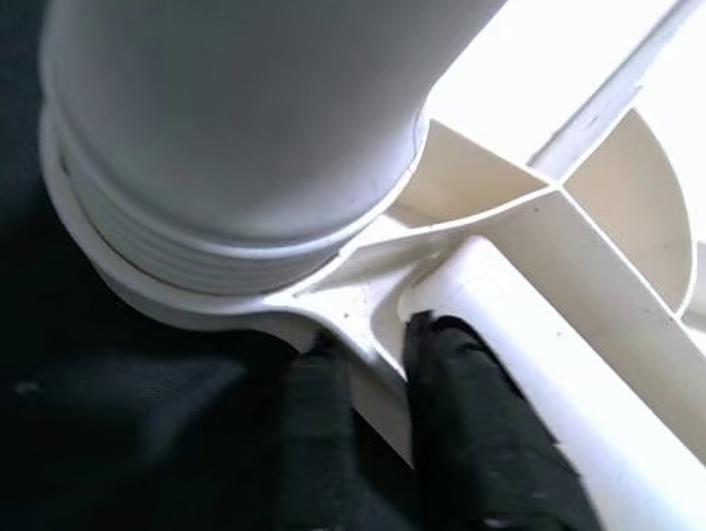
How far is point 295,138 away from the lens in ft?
0.200

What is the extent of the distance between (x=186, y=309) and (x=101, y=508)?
3.9 centimetres

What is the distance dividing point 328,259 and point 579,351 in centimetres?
5.0

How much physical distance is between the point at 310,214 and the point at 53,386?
61 millimetres

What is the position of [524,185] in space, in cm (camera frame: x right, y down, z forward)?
(3.2, -1.5, 11.4)

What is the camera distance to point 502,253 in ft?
0.365

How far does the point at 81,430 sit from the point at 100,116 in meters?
0.061

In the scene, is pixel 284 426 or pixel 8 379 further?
pixel 8 379

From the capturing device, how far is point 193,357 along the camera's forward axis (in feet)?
0.350

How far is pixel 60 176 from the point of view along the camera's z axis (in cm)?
9.0

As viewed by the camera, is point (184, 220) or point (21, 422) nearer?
point (184, 220)

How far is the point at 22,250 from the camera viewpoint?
104 mm

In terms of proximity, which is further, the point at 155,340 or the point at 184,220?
the point at 155,340

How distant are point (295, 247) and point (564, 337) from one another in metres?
0.057

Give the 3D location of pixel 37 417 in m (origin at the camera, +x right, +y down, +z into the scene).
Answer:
(-0.054, 0.026, 0.098)

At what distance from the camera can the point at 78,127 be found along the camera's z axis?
0.066m

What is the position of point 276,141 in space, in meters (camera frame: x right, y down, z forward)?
(-0.008, -0.013, 0.061)

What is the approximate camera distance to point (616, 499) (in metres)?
0.101

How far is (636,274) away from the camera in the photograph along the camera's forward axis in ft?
0.381

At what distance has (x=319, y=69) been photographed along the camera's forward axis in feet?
0.183

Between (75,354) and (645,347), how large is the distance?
10.8 centimetres
